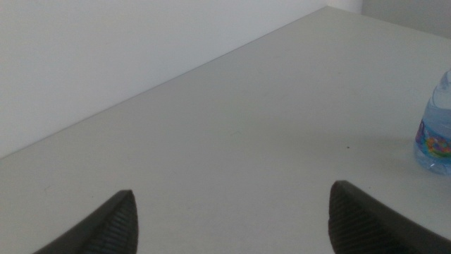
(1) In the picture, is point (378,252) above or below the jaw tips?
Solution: Below
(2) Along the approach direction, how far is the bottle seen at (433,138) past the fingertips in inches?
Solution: 8.5
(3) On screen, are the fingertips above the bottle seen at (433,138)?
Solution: Nope
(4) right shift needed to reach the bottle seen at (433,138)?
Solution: Yep
